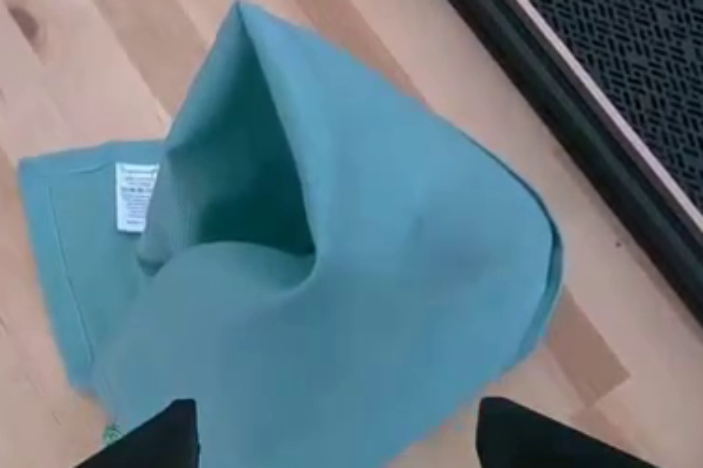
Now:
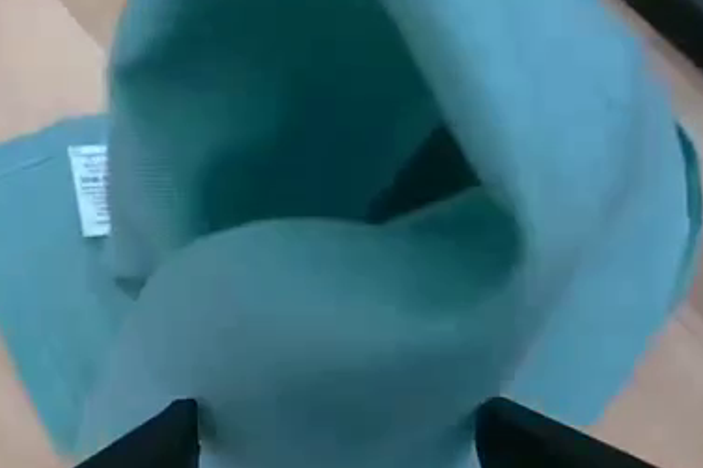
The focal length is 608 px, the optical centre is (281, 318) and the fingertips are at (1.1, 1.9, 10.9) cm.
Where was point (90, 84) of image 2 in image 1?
[139, 117]
